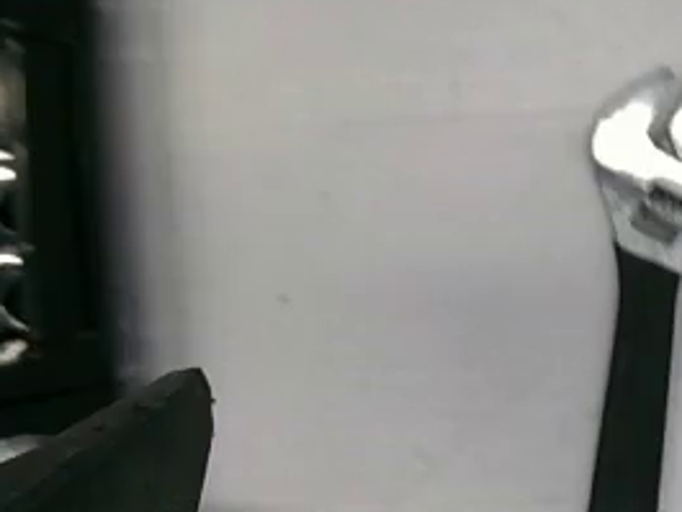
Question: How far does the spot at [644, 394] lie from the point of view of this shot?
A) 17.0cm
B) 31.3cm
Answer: B

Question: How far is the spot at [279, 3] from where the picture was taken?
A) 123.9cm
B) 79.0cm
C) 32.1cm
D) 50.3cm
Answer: C

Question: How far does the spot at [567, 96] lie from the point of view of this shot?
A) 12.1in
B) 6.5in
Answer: A

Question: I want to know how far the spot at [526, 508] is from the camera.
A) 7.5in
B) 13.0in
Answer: B

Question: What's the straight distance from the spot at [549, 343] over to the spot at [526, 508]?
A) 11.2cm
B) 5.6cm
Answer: B

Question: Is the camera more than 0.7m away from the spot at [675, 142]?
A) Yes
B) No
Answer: B

